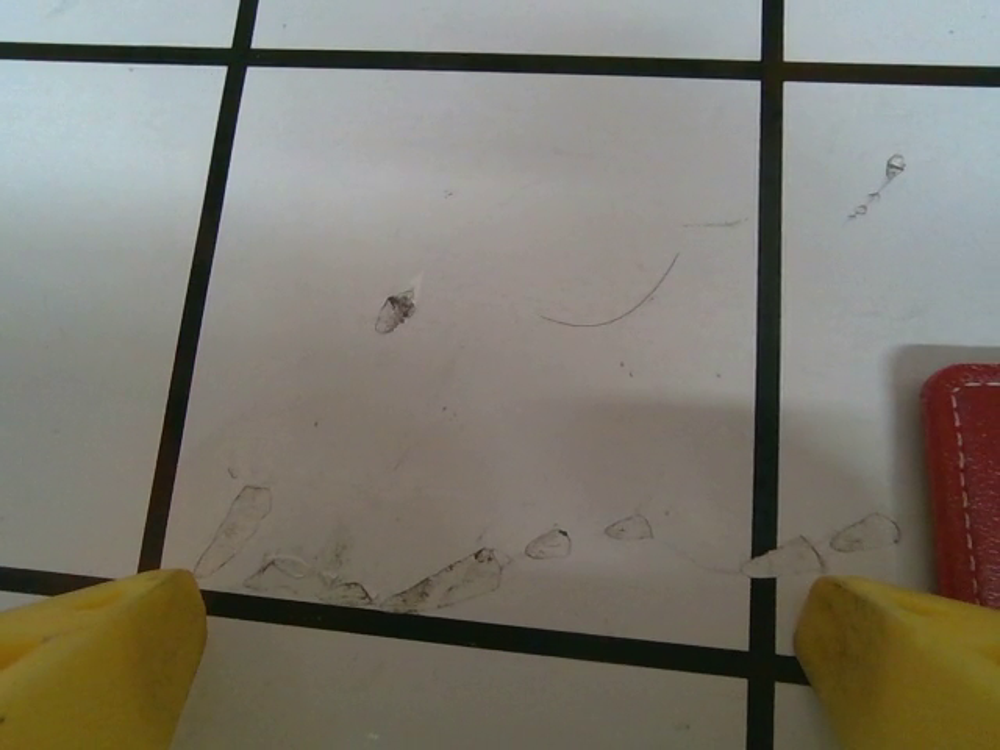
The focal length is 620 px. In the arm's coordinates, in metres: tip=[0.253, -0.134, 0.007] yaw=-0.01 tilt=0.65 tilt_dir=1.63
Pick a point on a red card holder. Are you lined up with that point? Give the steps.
Red card holder: at (960, 397)
Going straight down, the gripper lands at: (507, 599)
Gap right in the picture ≈ 0.070 m
Gap up in the picture ≈ 0.031 m
Picture right, in the arm's axes = (cos(yaw), sin(yaw)) = (cos(-0.01), sin(-0.01)) = (1.000, -0.010)
Picture up, in the arm's axes = (-sin(yaw), cos(yaw)) = (0.010, 1.000)
Move = gap right × picture right + gap up × picture up = 0.070 × (1.000, -0.010) + 0.031 × (0.010, 1.000) = (0.070, 0.030) m
Target = tip + move = (0.253, -0.134) + (0.070, 0.030) = (0.323, -0.104) m
Length of the move = √(0.070² + 0.030²) = 0.076 m
Lined up (within 0.02 m)? 0.076 ≥ 0.02, so no
